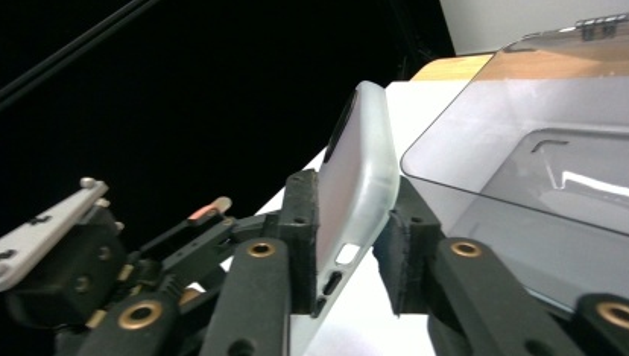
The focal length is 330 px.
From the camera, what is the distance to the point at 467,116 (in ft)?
0.91

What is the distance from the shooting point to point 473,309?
0.184ft

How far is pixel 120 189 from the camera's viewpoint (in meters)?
1.13

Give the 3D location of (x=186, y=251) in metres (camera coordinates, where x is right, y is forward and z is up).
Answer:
(-0.076, 0.195, -0.044)

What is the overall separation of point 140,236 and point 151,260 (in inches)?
45.70

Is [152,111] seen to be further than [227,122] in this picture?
No

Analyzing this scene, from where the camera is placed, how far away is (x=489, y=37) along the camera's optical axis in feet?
4.64

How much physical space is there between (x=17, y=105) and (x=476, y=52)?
1.72 m

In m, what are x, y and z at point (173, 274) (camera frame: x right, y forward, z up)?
(-0.081, 0.189, -0.055)

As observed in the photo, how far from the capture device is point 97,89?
1.03 m

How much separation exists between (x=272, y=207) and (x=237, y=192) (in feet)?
2.93

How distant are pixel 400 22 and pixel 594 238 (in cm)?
139.1

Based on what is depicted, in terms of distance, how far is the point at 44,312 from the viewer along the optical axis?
0.15 meters

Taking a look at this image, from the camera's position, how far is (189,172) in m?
1.23

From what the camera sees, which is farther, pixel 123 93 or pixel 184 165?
pixel 184 165

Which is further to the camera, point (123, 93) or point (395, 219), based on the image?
point (123, 93)

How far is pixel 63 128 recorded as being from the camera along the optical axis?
1007 millimetres
